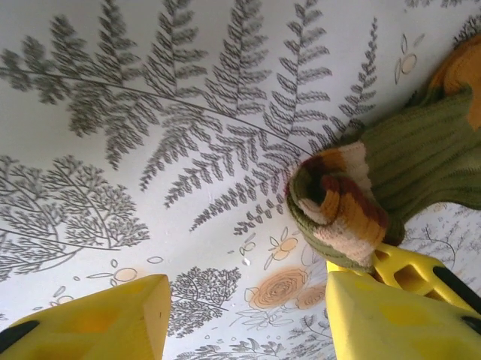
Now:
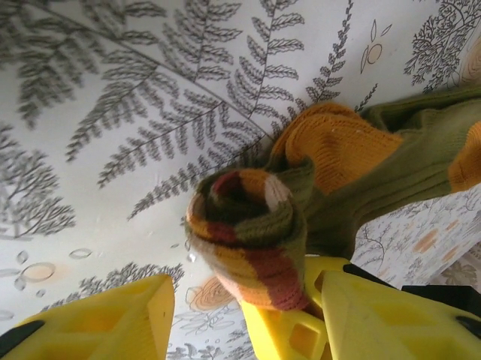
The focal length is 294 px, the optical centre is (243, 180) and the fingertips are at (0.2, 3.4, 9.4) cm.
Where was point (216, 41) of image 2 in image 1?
[250, 83]
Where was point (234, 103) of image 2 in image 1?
[271, 129]
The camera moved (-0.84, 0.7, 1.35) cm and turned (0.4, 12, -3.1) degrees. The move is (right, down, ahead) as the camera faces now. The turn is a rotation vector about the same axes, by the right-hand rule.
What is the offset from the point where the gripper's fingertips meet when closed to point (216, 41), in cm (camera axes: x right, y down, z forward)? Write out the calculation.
Same point in image 1: (250, 83)
Lens distortion: small
Corrected for the turn = (250, 83) rotated by (-0.4, -12, 3.1) degrees = (193, 83)
Shift in y = 83 − 41 = 42 px
Pixels from centre = 83 − 180 = -97 px
Depth = (focal length × move down − pixels from centre × move ahead) / shift = (294 × 0.7 − (-97) × 1.35) / 42 = (205.8 − (-130.95)) / 42 = 336.75 / 42 = 8.0 cm
Right of the camera = (x − centre x) × depth / focal length = (216 − 243) × 8.0 / 294 = -0.7 cm
Down from the camera = (y − centre y) × depth / focal length = (41 − 180) × 8.0 / 294 = -3.8 cm
Offset = (right, down, depth) − fingertips = (-0.7, -3.8, 8.0) − (0.2, 3.4, 9.4) = (-0.9, -7.2, -1.4) cm
Between the fingers? no
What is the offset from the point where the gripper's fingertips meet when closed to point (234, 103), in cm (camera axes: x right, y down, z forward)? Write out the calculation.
Same point in image 1: (271, 129)
Lens distortion: small
Corrected for the turn = (271, 129) rotated by (-0.4, -12, 3.1) degrees = (212, 131)
Shift in y = 131 − 103 = 28 px
Pixels from centre = 131 − 180 = -49 px
Depth = (focal length × move down − pixels from centre × move ahead) / shift = (294 × 0.7 − (-49) × 1.35) / 28 = (205.8 − (-66.15)) / 28 = 271.95 / 28 = 9.7 cm
Right of the camera = (x − centre x) × depth / focal length = (234 − 243) × 9.7 / 294 = -0.3 cm
Down from the camera = (y − centre y) × depth / focal length = (103 − 180) × 9.7 / 294 = -2.5 cm
Offset = (right, down, depth) − fingertips = (-0.3, -2.5, 9.7) − (0.2, 3.4, 9.4) = (-0.5, -5.9, 0.3) cm
Between the fingers? no
